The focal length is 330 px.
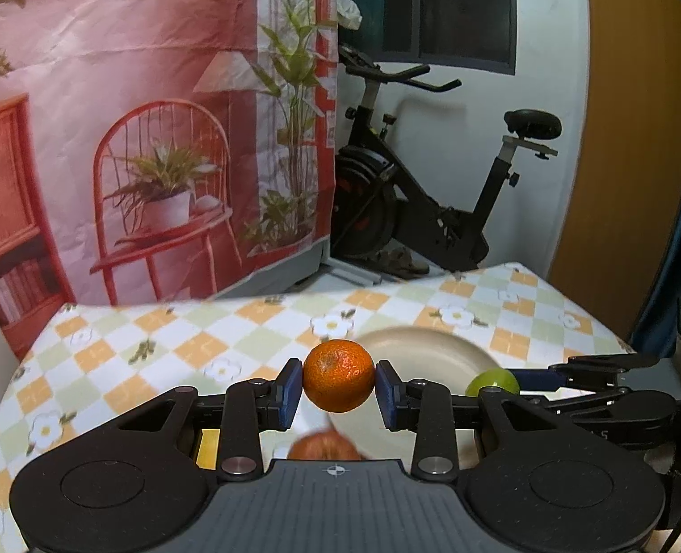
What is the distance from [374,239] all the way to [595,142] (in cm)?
98.8

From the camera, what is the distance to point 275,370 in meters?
0.362

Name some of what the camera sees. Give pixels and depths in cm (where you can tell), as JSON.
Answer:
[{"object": "printed backdrop", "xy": [165, 143], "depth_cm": 69.5}, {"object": "green fruit", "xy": [493, 381]}, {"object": "exercise bike", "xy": [433, 209], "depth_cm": 107.1}, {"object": "plate", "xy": [433, 347], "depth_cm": 38.3}]

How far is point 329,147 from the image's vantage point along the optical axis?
1.225 m

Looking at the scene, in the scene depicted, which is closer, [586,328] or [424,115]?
[586,328]

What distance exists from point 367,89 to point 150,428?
4.432 feet

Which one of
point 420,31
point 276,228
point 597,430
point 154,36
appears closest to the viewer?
point 597,430

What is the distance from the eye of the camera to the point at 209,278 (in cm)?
96.0

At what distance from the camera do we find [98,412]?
274 millimetres

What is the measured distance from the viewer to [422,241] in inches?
52.42

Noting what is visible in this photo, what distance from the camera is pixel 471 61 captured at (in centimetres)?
120.3

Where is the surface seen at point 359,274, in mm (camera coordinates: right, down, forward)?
(83, -7, 1464)

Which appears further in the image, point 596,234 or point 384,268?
point 384,268

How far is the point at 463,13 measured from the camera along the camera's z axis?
1.105 meters

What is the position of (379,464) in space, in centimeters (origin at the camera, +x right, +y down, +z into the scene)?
(0.8, 3.8, 6.0)

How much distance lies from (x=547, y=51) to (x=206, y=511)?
1547 mm

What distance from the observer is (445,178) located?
1412 mm

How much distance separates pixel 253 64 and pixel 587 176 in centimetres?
95.4
